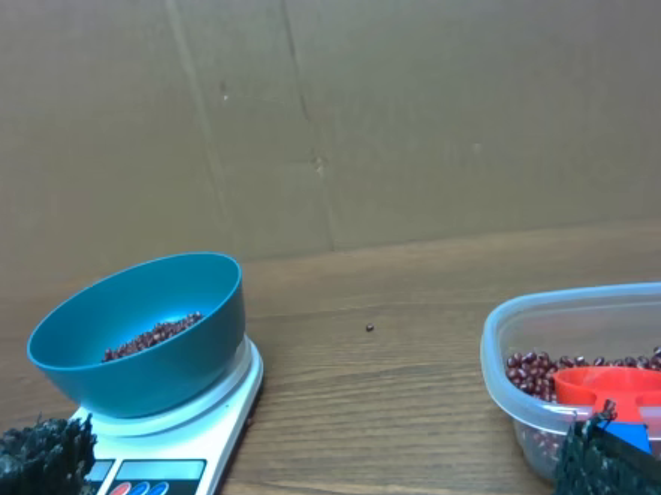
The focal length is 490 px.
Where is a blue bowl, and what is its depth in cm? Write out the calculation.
Location: (138, 386)
Edges: (53, 380), (242, 297)
Span in pixels = √((242 - 53)² + (380 - 297)²) = 206 px
Actual span ≈ 13.6 cm
Distance from the camera = focal length · actual span / span in pixels = 490 · 13.6 / 206 = 32.3 cm
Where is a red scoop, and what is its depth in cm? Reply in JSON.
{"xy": [586, 394], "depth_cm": 25.3}
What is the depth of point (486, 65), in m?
0.521
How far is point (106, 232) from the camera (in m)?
0.725
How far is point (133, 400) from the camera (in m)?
0.330
